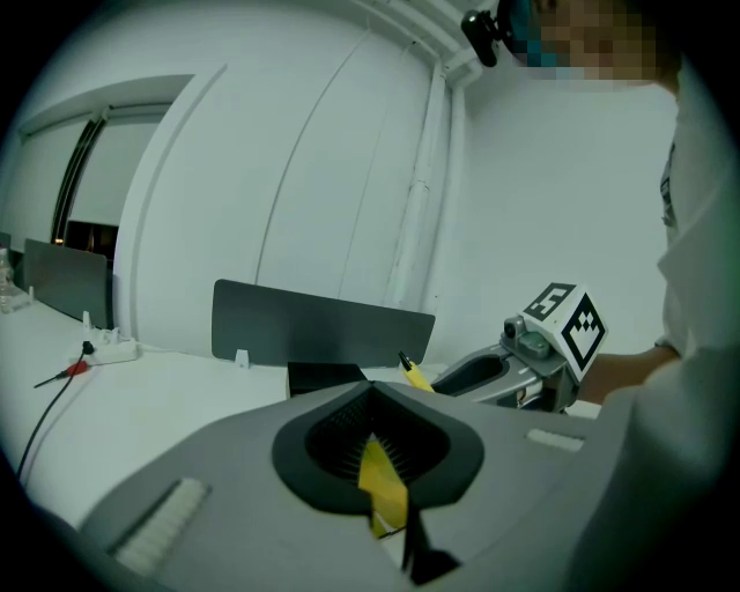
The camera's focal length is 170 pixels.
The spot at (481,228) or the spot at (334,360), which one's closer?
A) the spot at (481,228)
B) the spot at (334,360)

B

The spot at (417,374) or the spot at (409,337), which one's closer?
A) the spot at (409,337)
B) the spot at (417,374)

B

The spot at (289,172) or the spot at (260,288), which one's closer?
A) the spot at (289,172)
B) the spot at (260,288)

B

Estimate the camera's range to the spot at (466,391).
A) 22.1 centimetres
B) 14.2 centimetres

B

